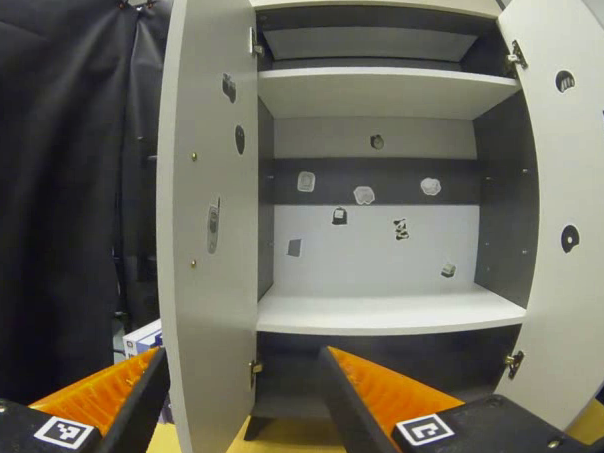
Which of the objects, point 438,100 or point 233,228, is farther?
point 438,100

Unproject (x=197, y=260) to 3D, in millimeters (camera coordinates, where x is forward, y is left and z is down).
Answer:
(244, 83, 32)

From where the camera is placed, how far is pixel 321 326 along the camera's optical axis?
45.6cm

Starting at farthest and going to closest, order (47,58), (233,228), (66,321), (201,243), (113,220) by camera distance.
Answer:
(113,220) > (66,321) > (47,58) > (233,228) > (201,243)

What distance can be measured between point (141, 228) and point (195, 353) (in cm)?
64.9

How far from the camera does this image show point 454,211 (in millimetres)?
692

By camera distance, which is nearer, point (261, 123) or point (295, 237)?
point (261, 123)

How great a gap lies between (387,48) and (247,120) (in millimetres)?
471

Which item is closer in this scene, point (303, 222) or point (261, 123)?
point (261, 123)

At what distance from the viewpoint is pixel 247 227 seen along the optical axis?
398mm

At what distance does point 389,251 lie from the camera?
2.316 ft

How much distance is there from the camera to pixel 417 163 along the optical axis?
2.278 feet

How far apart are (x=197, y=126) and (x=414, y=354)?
2.363 ft

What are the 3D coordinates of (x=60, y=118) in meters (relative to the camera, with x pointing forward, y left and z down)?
(0.529, 0.532, -0.278)

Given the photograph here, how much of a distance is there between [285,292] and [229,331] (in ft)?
1.138

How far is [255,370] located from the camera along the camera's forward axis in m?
0.437

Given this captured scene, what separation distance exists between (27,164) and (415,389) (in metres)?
0.733

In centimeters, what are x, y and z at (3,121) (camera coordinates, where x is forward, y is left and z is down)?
(38.5, 56.9, -23.3)

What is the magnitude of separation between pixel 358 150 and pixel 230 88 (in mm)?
432

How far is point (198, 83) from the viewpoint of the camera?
9.37 inches

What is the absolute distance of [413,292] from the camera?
66.6 centimetres

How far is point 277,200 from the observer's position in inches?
28.23

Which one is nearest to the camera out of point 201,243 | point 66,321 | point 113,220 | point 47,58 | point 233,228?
point 201,243
